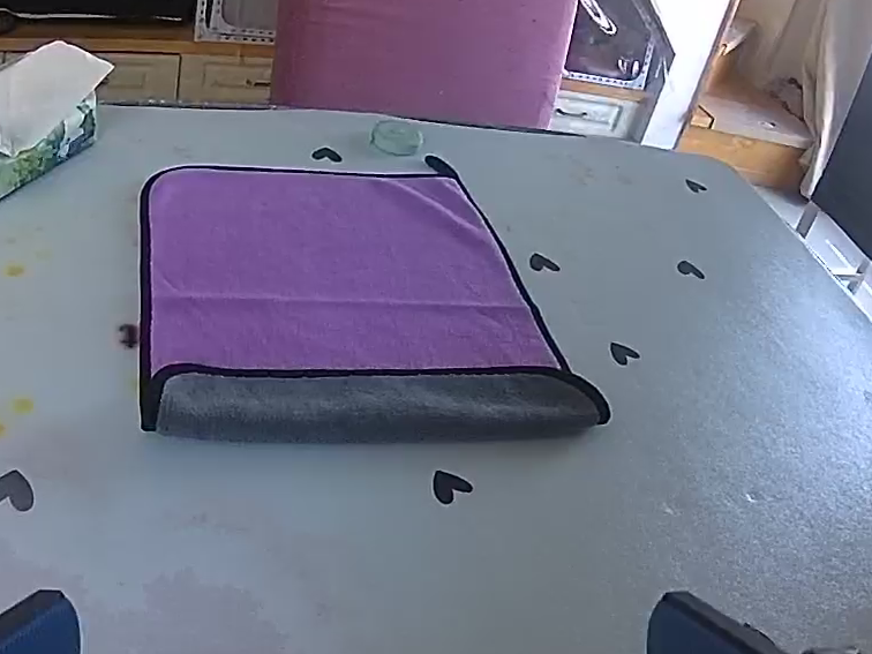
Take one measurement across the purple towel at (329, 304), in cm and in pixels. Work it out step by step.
Actual span ≈ 29.3 cm
Endpoints: (144, 303), (533, 306)
Span in the image = √((533 - 144)² + (306 - 303)²) = 389 px
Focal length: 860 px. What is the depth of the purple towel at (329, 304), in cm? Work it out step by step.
Distance from the camera = focal length · actual span / span in the image = 860 · 29.3 / 389 = 64.8 cm
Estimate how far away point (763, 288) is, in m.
0.765
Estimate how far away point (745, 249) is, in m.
0.819
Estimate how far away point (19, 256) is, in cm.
59.4
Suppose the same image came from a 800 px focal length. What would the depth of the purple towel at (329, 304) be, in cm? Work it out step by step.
Distance from the camera = focal length · actual span / span in the image = 800 · 29.3 / 389 = 60.3 cm
